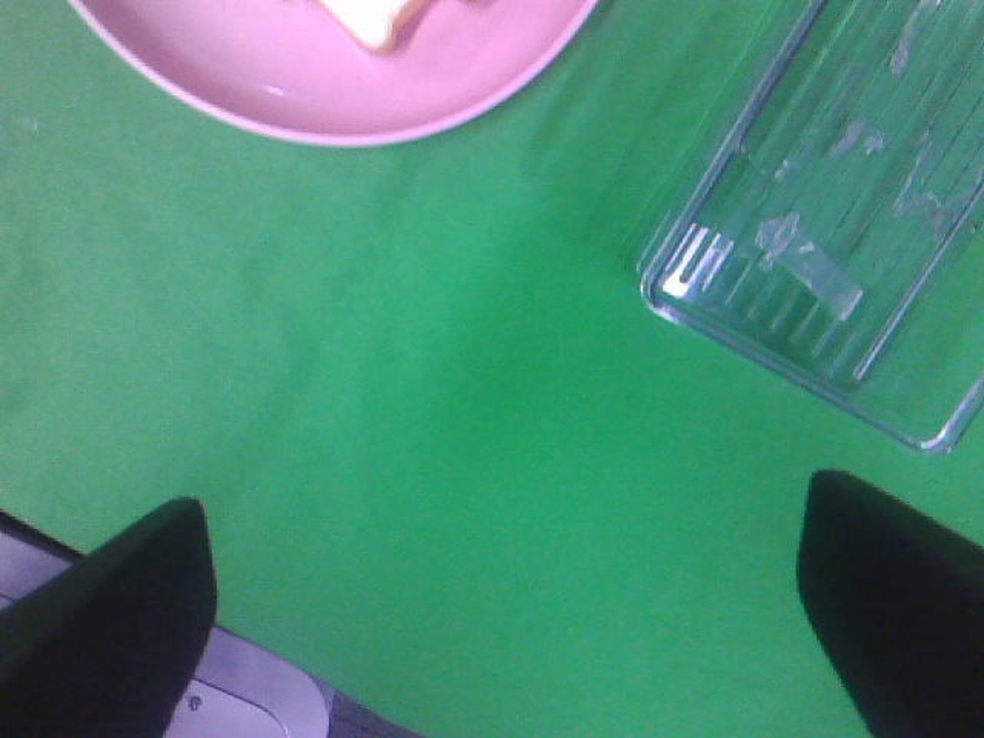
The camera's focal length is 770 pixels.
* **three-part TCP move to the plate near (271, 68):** Left 7.5cm, then up 6.4cm, then forward 19.4cm
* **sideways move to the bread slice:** Left 3.6cm
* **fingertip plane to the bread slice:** 18.4cm
